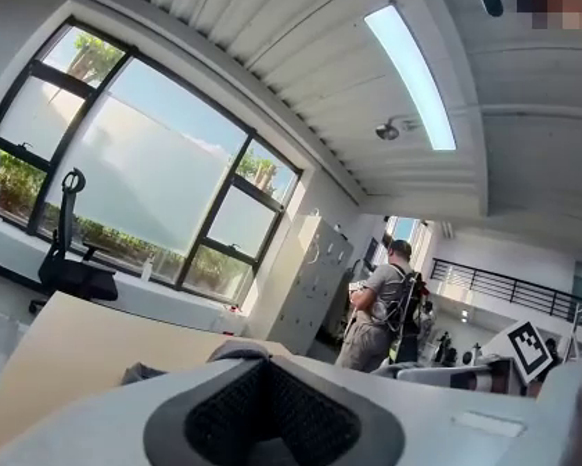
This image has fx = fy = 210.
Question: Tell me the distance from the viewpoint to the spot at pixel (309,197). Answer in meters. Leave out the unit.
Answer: 2.827

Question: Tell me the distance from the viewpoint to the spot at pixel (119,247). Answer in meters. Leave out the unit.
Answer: 1.729

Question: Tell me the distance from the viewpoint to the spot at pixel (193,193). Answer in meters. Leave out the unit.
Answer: 2.168

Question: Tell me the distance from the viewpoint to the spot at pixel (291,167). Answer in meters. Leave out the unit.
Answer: 2.941

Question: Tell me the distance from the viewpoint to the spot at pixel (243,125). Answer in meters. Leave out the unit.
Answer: 2.385

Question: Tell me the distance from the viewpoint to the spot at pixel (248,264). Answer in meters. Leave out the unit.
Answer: 2.707

